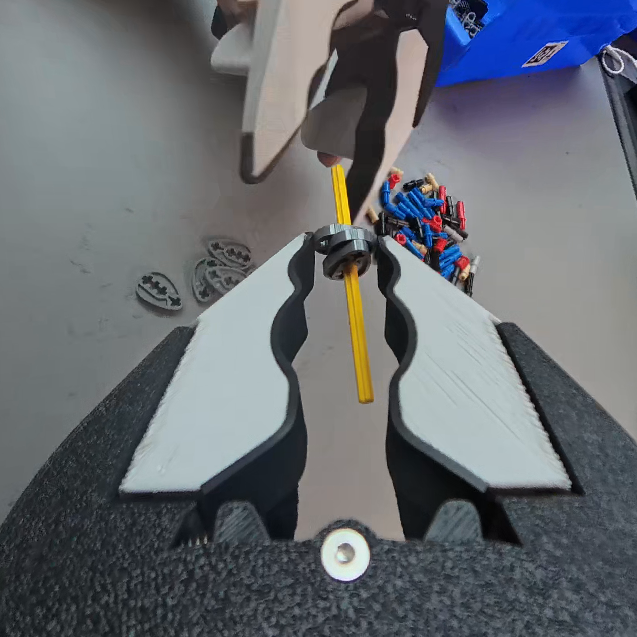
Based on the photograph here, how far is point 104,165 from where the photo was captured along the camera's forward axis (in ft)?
0.70

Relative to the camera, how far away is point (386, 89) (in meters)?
0.18

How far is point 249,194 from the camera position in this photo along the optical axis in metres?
0.24

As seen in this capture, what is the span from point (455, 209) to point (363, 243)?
19.4 cm

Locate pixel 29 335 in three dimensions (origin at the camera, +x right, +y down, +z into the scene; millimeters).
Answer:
(-117, 4, 183)

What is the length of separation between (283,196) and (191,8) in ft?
0.46

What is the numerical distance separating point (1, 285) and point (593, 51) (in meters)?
0.57

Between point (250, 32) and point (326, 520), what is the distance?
0.697ft

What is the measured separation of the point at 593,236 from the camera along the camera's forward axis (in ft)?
1.17

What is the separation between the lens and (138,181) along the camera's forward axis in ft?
0.71

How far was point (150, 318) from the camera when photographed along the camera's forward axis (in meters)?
0.20

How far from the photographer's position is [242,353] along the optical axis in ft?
0.29

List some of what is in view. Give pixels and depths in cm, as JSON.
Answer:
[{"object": "yellow axle", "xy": [359, 345], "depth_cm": 13.3}, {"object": "grey hub", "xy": [343, 247], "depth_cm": 13.7}, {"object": "worktop", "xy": [9, 115], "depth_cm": 20.2}]

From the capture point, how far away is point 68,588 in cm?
5.8

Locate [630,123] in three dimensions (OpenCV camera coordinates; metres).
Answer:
(0.366, -0.231, 0.449)
